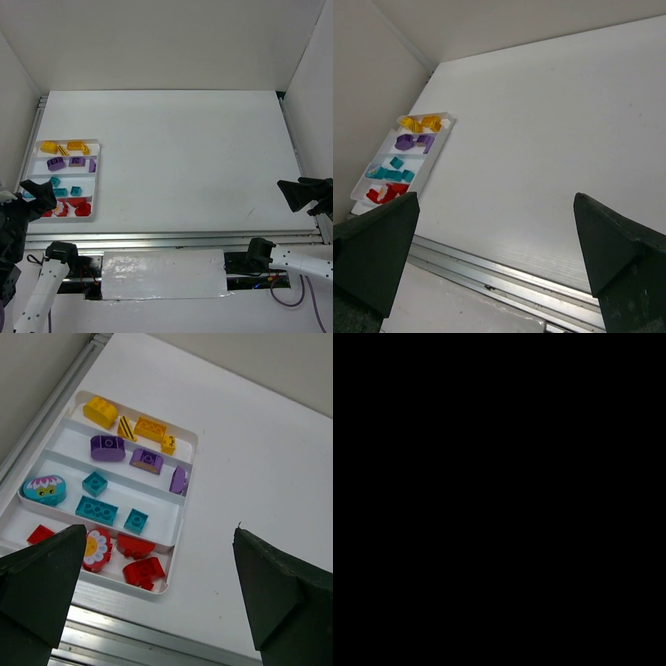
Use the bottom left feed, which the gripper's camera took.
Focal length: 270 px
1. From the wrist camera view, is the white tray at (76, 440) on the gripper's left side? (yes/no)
yes
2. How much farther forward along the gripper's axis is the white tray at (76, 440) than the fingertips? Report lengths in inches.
about 13.3 inches
